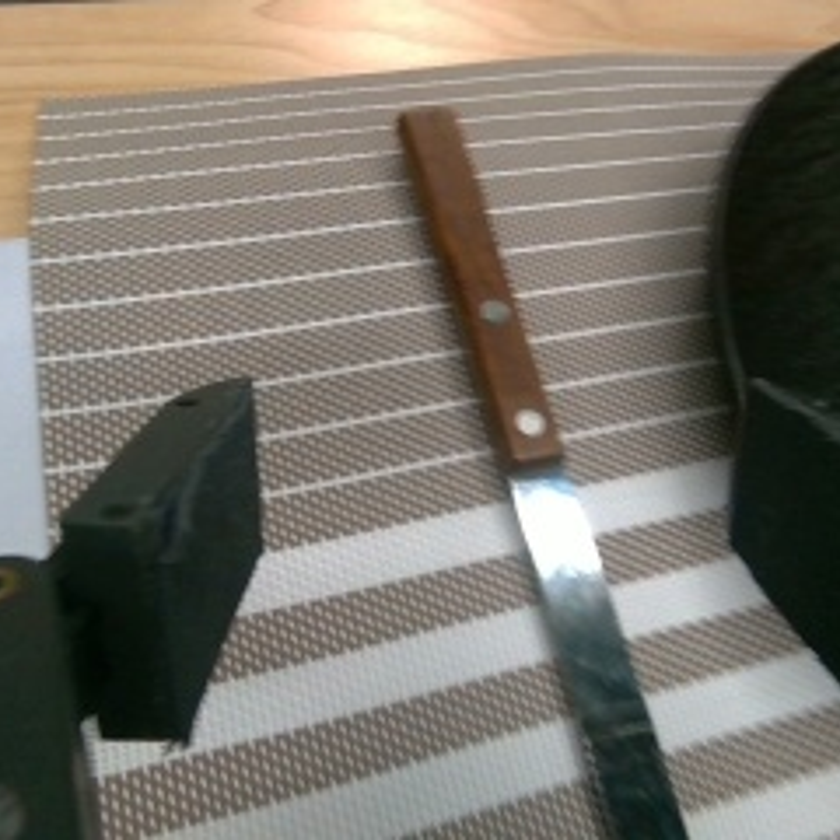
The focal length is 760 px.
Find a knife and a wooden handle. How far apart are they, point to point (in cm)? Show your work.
Knife: at (614, 719), depth ≈ 14.8 cm
Wooden handle: at (516, 404), depth ≈ 16.5 cm
Offset across the image ≈ 6.4 cm
Depth offset = 16.5 − 14.8 = 1.7 cm
Straight-line distance = √(offset across the image² + depth offset²) = √(6.4² + 1.7²) = 6.6 cm
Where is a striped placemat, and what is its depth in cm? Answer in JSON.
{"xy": [232, 260], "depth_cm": 18.0}
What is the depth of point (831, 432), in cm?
8.7
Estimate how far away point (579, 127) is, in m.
0.220
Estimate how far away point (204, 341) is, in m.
0.171
